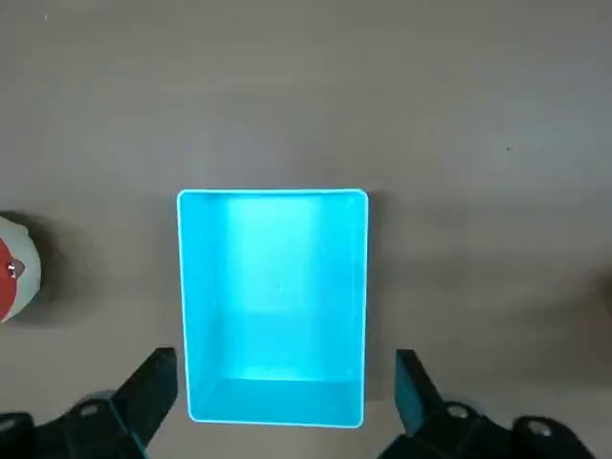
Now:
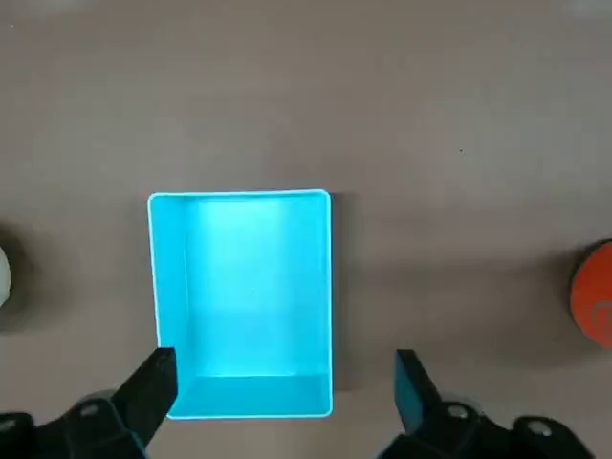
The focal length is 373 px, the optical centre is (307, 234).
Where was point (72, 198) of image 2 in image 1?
[101, 192]
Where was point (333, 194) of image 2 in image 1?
[370, 193]
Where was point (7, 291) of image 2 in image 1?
[37, 284]
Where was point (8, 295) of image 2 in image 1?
[38, 289]
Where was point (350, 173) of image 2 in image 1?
[388, 171]
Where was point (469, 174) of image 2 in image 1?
[518, 174]
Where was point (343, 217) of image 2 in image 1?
[380, 218]
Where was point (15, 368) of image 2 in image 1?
[45, 361]
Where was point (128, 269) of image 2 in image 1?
[156, 265]
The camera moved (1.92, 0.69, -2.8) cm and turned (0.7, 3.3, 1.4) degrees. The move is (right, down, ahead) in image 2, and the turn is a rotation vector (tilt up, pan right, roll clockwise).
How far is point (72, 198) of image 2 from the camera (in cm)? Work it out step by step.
Same point in image 1: (101, 192)
Lens distortion: small
Corrected for the turn = (101, 192) rotated by (-0.7, -3.3, -1.4) degrees = (71, 201)
Parallax in y = 201 - 198 = 3 px, too small to triangulate
Depth: about 59.0 cm
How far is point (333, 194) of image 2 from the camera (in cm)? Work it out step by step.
Same point in image 1: (370, 193)
Lens distortion: small
Corrected for the turn = (370, 193) rotated by (-0.7, -3.3, -1.4) degrees = (347, 197)
Parallax in x = 347 - 333 = 14 px
Pixels from centre = 347 - 307 = 40 px
Depth = (focal length * move right - pixels from centre * move ahead) / parallax = (373 * 1.92 - 40 * (-2.8)) / 14 = (716.16 - (-112)) / 14 = 828.16 / 14 = 59.2 cm
